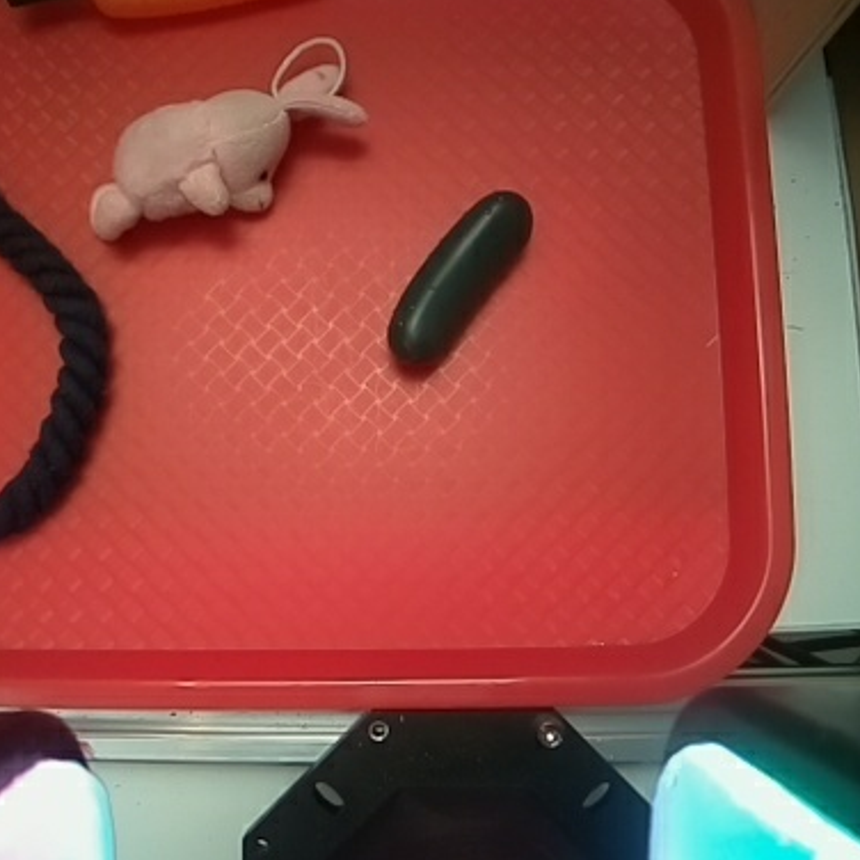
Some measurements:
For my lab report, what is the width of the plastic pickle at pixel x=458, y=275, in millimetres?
28
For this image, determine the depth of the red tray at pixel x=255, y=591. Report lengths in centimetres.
29
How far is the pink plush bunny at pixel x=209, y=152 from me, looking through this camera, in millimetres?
265
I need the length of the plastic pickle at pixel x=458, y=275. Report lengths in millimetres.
76
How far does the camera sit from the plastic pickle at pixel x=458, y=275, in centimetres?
27
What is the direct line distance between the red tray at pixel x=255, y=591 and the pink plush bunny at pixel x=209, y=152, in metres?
0.16
